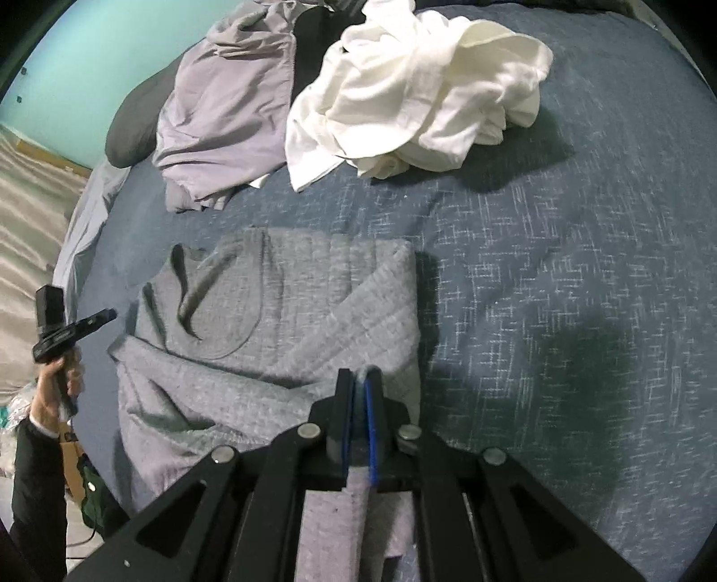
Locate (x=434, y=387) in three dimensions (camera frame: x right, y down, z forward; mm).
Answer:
(53, 54, 177)

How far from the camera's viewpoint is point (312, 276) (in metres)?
0.216

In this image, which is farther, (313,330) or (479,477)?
(313,330)

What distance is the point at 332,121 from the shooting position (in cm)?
20.2

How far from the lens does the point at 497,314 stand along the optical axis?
0.170 m

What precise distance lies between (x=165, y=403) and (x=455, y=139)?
1.289ft

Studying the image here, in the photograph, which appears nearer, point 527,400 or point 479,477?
point 479,477

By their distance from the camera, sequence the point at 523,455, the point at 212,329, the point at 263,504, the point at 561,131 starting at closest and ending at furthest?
the point at 263,504 < the point at 523,455 < the point at 561,131 < the point at 212,329

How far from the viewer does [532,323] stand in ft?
0.519

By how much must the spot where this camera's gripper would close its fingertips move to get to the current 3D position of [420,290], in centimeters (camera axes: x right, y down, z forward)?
(4.5, -4.9, 6.7)

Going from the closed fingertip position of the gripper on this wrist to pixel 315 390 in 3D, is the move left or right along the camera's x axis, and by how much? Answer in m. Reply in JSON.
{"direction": "left", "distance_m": 0.029}

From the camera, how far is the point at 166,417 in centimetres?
25.7

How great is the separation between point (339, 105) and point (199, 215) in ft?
1.014

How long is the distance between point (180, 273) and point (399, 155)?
30.5 cm

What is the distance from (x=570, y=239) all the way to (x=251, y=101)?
390 mm

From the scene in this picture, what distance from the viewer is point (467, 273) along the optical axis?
0.184 m

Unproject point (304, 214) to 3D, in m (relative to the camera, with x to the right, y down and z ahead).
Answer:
(-0.053, -0.095, 0.268)

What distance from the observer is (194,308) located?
0.963 ft

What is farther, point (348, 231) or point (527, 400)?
point (348, 231)

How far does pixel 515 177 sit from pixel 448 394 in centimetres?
17.7

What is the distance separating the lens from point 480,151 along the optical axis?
7.73 inches

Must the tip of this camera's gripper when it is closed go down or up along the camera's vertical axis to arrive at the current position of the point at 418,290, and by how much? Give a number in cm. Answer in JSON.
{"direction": "up", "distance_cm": 4.9}

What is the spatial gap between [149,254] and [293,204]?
14.60 inches

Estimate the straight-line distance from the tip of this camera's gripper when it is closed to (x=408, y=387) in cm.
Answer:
5.0

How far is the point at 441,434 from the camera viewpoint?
167 mm

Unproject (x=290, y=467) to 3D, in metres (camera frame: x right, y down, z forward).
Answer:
(-0.018, 0.044, 0.065)

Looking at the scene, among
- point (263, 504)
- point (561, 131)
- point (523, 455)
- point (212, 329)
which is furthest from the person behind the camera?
point (212, 329)
